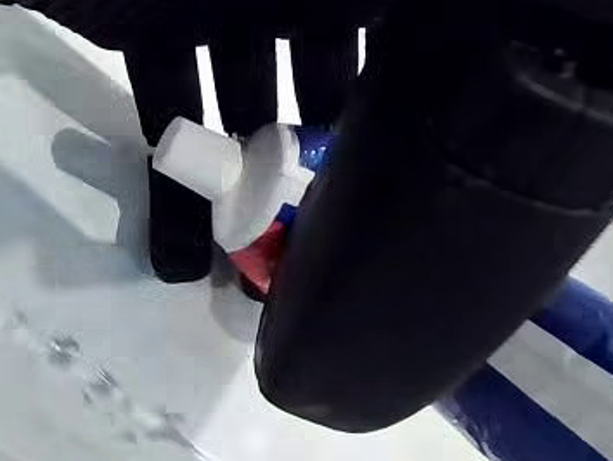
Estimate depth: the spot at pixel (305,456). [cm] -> About 17.1 centimeters.
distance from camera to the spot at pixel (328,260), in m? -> Close to 0.061 meters.
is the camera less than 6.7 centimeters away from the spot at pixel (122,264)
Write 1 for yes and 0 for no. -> 0
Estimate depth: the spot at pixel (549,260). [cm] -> The spot at pixel (549,260) sits about 5.4 centimeters away.
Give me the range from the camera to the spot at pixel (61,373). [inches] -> About 5.3 inches from the camera.
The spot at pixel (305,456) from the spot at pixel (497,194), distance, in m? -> About 0.145 meters apart.
